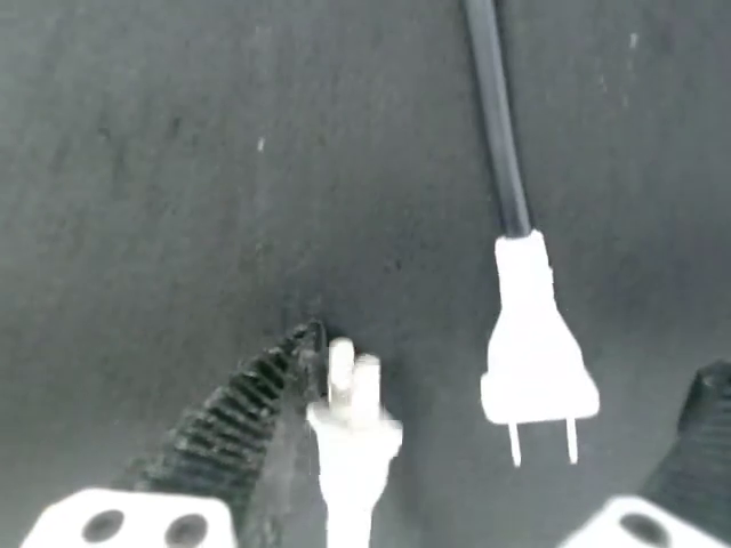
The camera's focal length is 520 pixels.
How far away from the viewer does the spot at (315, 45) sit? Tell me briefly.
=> Roughly 9.2 cm.
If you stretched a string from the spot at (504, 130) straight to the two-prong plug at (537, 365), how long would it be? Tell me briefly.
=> About 5.5 cm.
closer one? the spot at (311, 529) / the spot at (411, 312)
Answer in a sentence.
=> The nearer one is the spot at (411, 312).
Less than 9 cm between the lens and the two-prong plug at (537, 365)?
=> No
